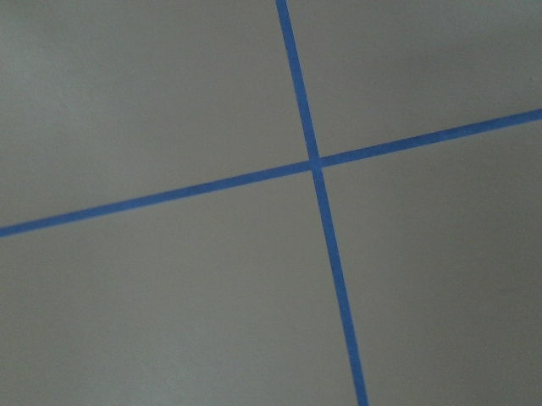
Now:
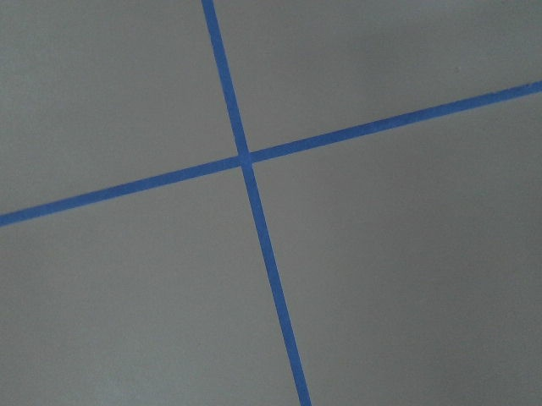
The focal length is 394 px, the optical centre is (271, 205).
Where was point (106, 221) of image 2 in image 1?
[184, 216]
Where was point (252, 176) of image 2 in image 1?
[322, 180]
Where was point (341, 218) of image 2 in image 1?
[407, 223]
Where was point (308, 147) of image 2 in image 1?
[377, 153]
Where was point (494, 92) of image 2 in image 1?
out of view
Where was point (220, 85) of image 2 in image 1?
[295, 92]
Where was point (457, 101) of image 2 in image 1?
[530, 112]
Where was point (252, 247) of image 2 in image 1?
[319, 247]
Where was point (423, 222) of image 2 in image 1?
[489, 231]
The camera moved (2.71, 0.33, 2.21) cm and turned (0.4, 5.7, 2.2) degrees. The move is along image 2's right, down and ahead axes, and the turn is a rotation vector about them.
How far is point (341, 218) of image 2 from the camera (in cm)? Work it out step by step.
Match in image 1: (407, 223)
Lens distortion: small
Corrected for the turn = (407, 223) rotated by (-0.4, -5.7, -2.2) degrees = (365, 221)
Shift in x = 365 - 341 = 24 px
Pixels from centre = 365 - 271 = 94 px
Depth = (focal length * move right - pixels from centre * move ahead) / shift = (394 * 2.71 - 94 * 2.21) / 24 = (1067.74 - 207.74) / 24 = 860 / 24 = 35.8 cm
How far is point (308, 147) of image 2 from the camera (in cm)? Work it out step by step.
Match in image 1: (377, 153)
Lens distortion: small
Corrected for the turn = (377, 153) rotated by (-0.4, -5.7, -2.2) degrees = (334, 154)
Shift in x = 334 - 308 = 26 px
Pixels from centre = 334 - 271 = 63 px
Depth = (focal length * move right - pixels from centre * move ahead) / shift = (394 * 2.71 - 63 * 2.21) / 26 = (1067.74 - 139.23) / 26 = 928.51 / 26 = 35.7 cm
